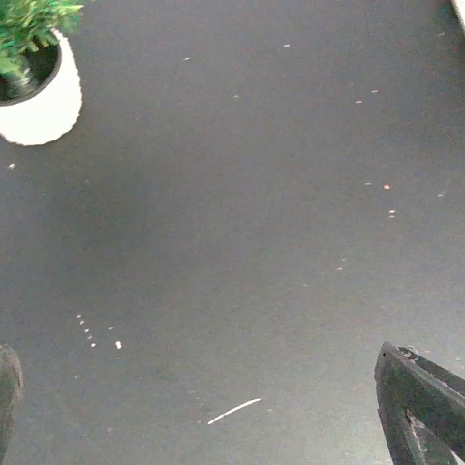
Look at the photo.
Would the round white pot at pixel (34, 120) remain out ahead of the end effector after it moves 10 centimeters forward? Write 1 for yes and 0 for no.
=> 1
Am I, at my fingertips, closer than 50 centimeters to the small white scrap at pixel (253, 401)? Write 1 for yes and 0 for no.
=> 1
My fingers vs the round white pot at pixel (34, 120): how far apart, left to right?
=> Left by 6.0 inches.
